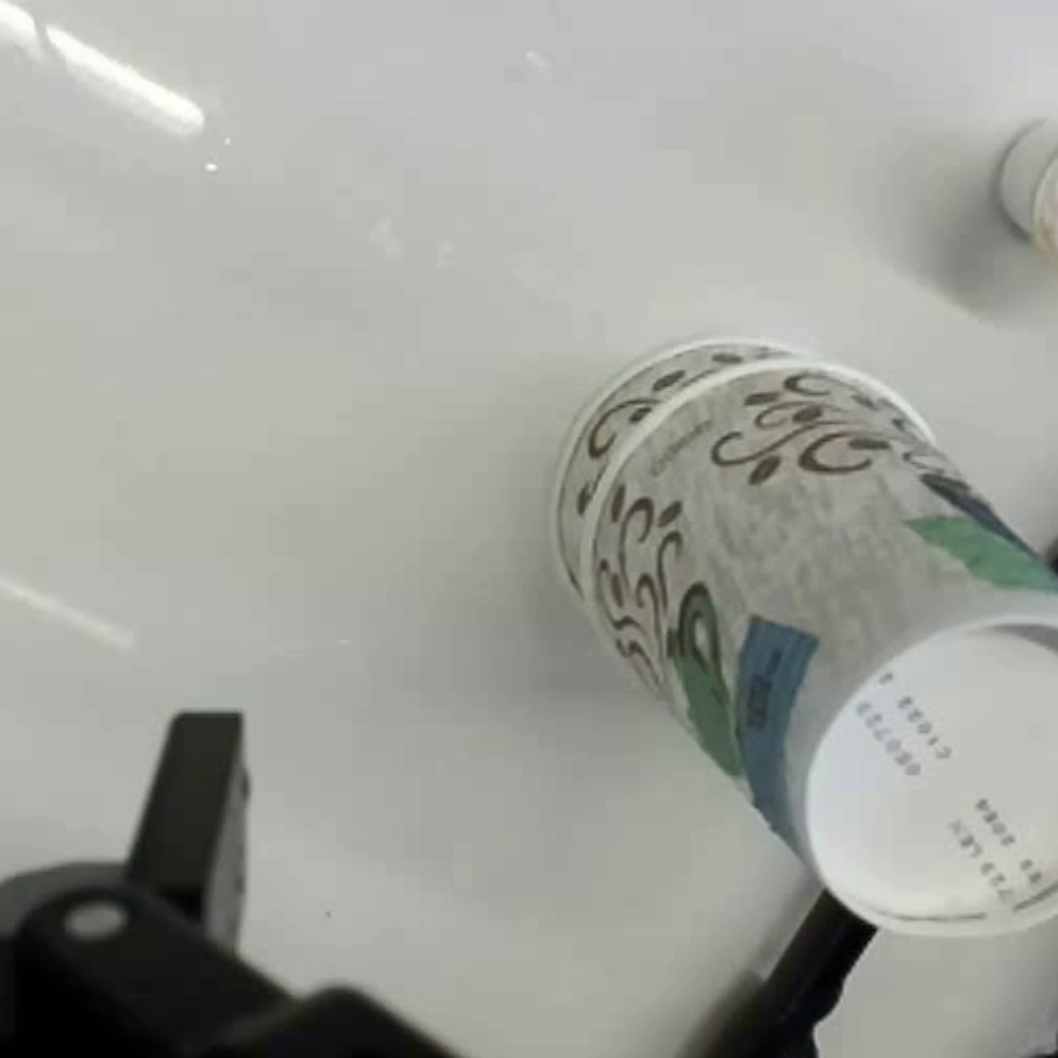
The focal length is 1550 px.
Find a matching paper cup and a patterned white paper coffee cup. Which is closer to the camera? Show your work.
Matching paper cup: at (602, 450), depth ≈ 36.2 cm
Patterned white paper coffee cup: at (843, 571), depth ≈ 26.6 cm
Depths: 26.6 < 36.2
Closer to the camera: patterned white paper coffee cup
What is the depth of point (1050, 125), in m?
0.350
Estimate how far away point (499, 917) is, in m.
0.427
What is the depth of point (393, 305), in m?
0.361
